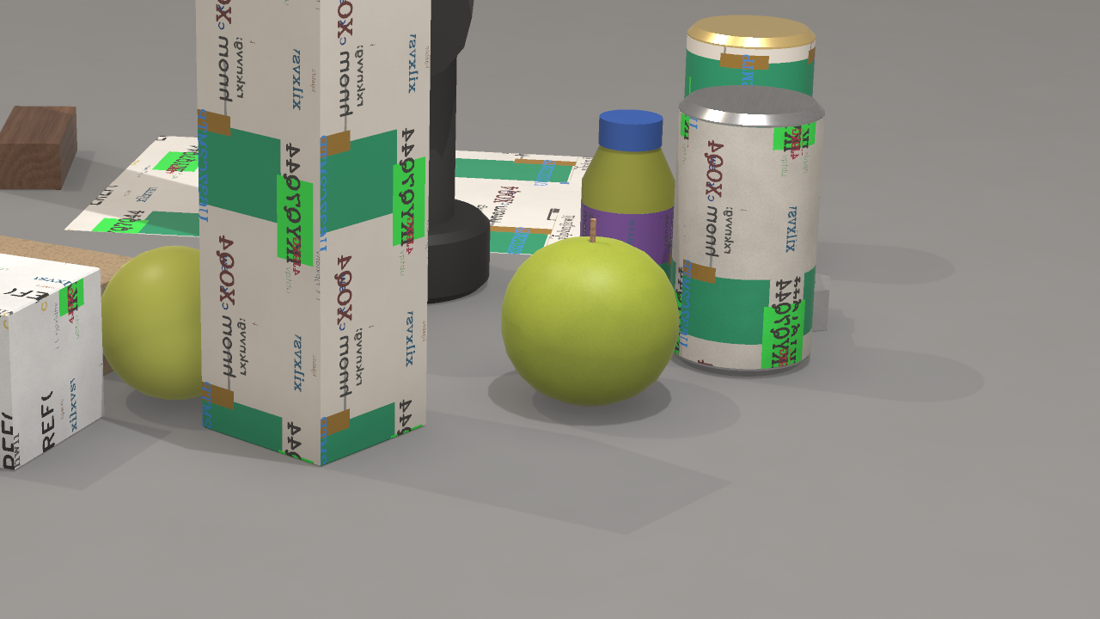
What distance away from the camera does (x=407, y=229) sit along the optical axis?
104.8cm

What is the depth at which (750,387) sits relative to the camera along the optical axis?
1144 mm

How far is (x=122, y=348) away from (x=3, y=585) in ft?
0.59

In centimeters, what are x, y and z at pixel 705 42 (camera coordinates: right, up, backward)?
(7.9, 13.5, -128.6)

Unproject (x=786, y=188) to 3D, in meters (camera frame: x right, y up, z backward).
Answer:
(0.105, 0.054, -1.130)

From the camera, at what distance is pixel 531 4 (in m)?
1.98

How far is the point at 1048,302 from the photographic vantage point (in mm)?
1277

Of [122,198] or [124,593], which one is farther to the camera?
[122,198]

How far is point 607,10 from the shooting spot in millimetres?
1963

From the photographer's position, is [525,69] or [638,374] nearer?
[638,374]

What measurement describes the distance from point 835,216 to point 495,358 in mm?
318

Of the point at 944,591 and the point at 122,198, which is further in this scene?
the point at 122,198

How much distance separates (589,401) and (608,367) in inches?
0.92

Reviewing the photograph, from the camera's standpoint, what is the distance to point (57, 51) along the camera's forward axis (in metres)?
1.77

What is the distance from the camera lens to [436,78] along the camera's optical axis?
1.23 metres

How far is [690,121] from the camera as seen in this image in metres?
1.13

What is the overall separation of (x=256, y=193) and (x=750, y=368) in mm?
256
